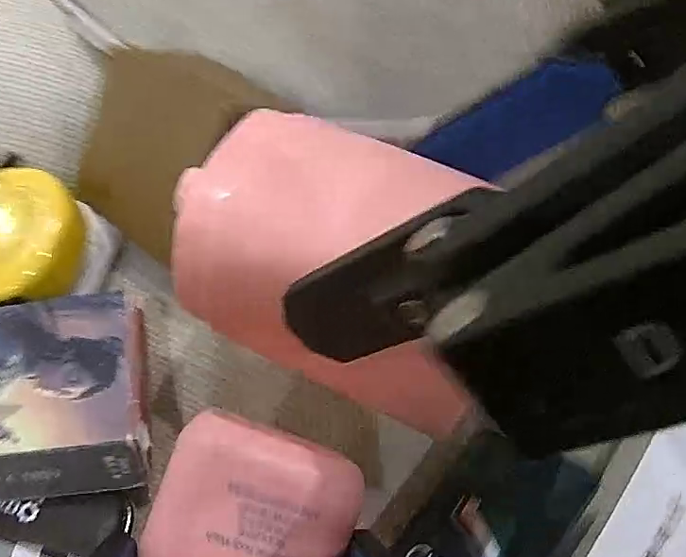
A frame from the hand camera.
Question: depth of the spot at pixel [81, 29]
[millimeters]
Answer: 254 mm.

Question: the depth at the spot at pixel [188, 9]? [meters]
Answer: 0.242 m.

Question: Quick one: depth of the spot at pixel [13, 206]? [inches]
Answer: 8.4 in.

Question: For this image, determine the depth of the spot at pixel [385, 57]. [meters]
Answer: 0.225 m.

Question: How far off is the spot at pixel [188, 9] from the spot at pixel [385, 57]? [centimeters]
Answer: 7.6 cm.

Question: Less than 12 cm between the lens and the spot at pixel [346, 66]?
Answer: No.

